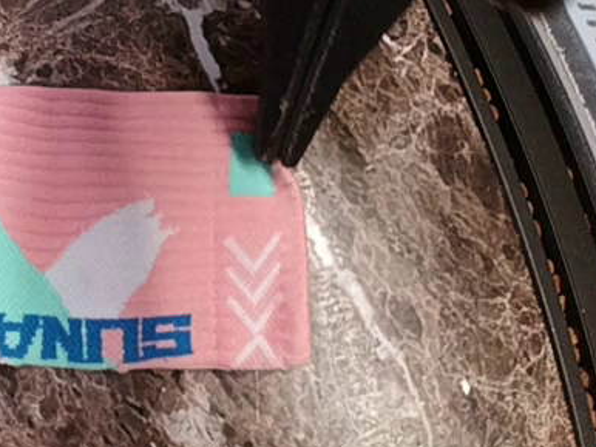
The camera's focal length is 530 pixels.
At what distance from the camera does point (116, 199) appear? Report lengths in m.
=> Close to 0.148 m.
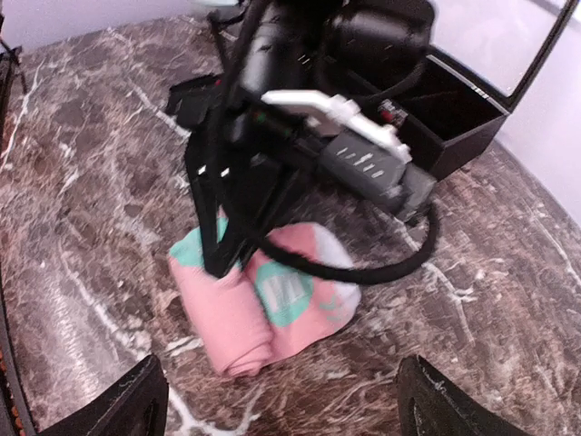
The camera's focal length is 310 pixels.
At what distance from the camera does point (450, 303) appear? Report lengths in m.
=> Close to 0.238 m.
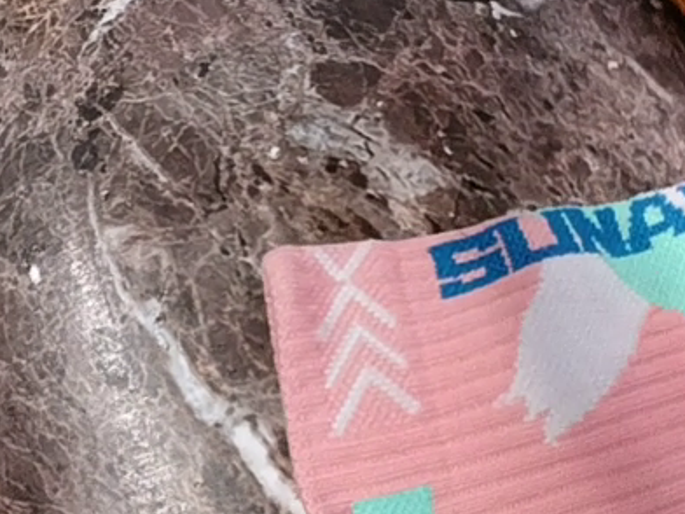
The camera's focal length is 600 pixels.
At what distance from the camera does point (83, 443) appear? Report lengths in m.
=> Close to 0.112 m.
